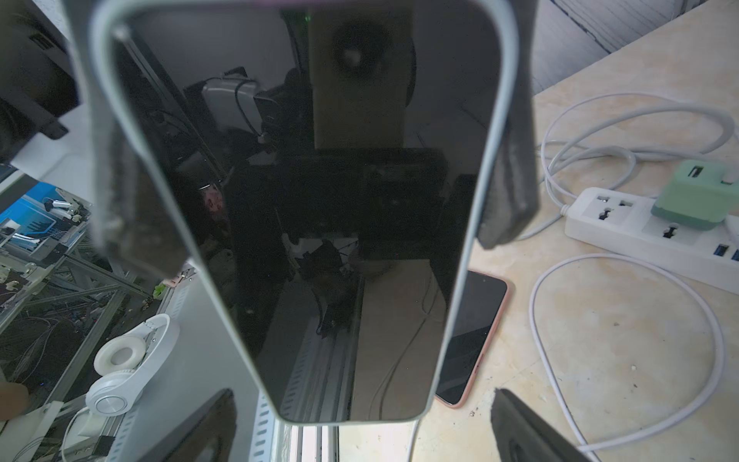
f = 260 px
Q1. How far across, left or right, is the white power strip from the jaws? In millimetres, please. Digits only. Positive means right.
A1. 244

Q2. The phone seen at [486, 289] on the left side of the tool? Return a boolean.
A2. False

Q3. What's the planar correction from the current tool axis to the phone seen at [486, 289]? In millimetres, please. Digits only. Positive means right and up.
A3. [137, -95]

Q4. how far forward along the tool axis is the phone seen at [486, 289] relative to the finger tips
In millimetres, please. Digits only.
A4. 192

